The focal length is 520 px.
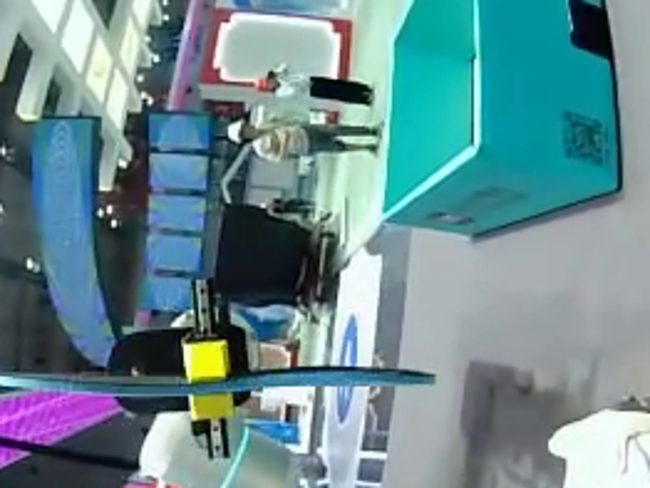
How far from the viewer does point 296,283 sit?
25.569ft

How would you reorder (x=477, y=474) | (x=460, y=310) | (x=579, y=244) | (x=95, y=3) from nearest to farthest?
1. (x=579, y=244)
2. (x=477, y=474)
3. (x=460, y=310)
4. (x=95, y=3)

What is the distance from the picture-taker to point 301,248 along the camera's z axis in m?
7.785

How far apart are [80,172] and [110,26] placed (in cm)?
293.3

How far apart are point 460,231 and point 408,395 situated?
40.7 centimetres

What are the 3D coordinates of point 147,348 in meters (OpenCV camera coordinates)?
(-0.140, 0.080, 0.393)

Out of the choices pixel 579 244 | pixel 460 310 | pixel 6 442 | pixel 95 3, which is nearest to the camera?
pixel 579 244

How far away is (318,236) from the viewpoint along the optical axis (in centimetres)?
786.5

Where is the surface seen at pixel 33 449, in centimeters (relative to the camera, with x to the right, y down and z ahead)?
(-450.0, 303.0, 674.8)

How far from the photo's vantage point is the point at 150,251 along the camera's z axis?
7891mm

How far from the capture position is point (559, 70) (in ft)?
1.343

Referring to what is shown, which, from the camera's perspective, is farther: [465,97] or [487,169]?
[465,97]

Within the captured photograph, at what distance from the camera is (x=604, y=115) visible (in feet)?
1.345

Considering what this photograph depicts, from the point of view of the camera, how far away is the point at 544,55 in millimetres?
409

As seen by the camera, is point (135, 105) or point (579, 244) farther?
point (135, 105)

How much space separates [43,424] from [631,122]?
29.481 feet

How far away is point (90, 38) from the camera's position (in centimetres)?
800.9

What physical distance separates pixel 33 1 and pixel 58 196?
10.630 ft

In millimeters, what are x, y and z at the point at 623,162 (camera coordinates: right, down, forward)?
(260, -82, 405)

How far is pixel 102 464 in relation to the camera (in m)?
6.813

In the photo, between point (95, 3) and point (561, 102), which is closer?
point (561, 102)

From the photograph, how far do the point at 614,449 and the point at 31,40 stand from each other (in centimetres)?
905.1

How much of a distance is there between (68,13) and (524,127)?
923.1 cm
